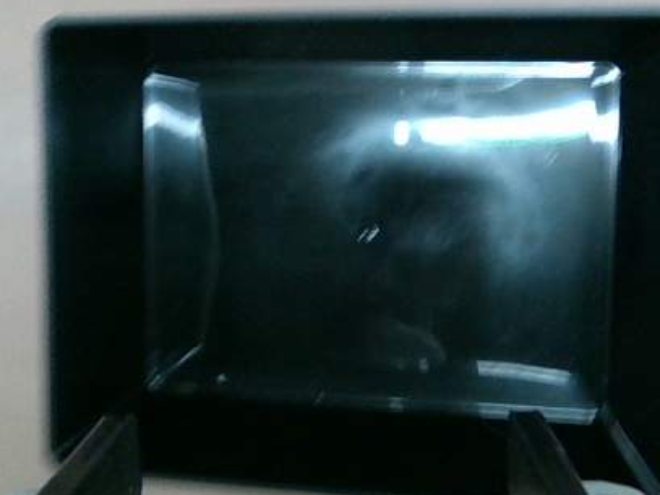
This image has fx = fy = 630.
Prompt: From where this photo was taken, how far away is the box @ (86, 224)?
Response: 0.378m

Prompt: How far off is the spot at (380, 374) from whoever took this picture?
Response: 0.415m

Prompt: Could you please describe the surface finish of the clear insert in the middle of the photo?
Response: Smooth and glossy, with bright reflections

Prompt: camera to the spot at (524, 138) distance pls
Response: 0.375m

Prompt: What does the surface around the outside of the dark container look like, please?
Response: A plain, pale beige surface

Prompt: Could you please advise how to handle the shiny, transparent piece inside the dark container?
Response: Please grip it gently by an edge to avoid scratching or smudging its shiny surface.

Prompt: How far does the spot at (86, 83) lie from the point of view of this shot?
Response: 0.369m

